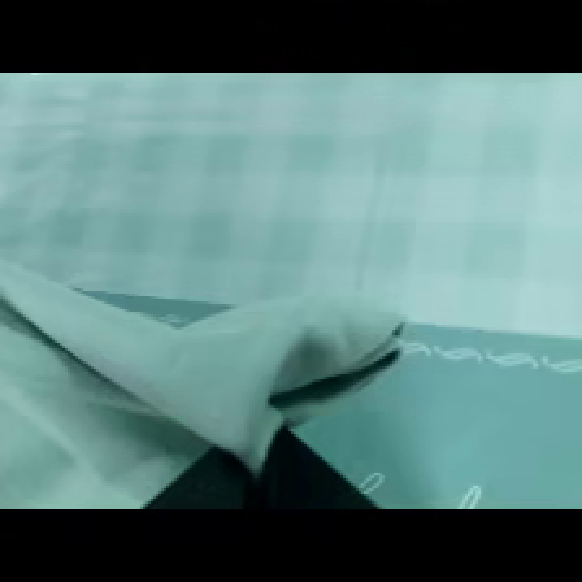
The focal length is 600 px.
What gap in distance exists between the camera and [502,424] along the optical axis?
39.5cm

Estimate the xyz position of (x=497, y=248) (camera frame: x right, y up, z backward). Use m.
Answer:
(0.172, 0.053, -0.420)

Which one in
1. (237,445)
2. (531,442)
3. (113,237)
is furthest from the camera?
(113,237)

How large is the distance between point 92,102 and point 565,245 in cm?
45.8

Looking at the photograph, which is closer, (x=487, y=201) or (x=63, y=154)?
(x=487, y=201)

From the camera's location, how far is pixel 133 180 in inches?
22.22

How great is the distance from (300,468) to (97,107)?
542 millimetres

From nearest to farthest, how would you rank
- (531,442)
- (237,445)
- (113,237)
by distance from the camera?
(237,445) → (531,442) → (113,237)

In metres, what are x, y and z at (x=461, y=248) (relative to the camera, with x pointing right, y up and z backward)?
(0.150, 0.054, -0.430)

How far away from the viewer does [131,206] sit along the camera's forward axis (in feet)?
1.835

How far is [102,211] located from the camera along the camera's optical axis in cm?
57.1

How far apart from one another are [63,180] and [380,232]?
33.0cm

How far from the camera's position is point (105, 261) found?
55.6 cm

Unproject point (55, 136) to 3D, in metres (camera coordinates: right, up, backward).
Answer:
(-0.203, 0.193, -0.616)

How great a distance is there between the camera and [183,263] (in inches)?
20.53

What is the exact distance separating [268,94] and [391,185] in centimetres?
14.5

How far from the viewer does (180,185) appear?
1.777 ft

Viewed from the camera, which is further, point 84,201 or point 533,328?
point 84,201

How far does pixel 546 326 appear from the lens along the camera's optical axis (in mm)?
396

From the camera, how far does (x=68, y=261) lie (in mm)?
575

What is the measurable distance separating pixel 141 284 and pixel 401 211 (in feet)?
0.765

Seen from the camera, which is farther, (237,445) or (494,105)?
(494,105)

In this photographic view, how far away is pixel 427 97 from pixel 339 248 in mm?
137
